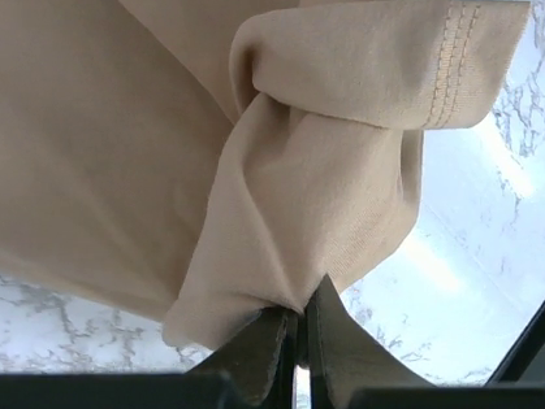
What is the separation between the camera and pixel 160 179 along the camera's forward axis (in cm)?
22.9

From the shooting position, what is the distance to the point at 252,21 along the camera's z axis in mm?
142

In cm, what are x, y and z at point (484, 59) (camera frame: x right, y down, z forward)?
(5.3, -3.6, 12.4)

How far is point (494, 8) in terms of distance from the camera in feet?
0.378

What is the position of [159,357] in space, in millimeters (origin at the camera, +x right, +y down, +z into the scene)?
(-56, 76, 255)

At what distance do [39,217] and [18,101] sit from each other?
4.6 cm

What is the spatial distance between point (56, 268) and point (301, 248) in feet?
0.447

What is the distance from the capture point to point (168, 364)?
10.17 inches

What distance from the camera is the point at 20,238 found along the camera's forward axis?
210mm

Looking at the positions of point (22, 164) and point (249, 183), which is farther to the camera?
point (22, 164)

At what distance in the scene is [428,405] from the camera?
1.24 inches

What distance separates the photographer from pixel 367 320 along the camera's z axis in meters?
0.316

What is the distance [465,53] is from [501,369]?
0.368 m

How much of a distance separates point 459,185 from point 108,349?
0.226 m

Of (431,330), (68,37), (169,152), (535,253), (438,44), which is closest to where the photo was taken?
(438,44)

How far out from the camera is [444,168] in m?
0.309

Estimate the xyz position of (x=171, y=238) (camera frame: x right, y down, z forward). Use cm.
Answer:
(-4.6, 1.6, 23.9)

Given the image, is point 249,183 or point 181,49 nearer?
point 249,183

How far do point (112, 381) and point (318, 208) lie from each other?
9.6 centimetres

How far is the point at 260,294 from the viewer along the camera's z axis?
0.390 feet

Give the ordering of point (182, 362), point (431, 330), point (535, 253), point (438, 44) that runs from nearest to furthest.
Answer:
1. point (438, 44)
2. point (182, 362)
3. point (431, 330)
4. point (535, 253)

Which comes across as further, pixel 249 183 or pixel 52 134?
pixel 52 134

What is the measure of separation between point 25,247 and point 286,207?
13.4cm
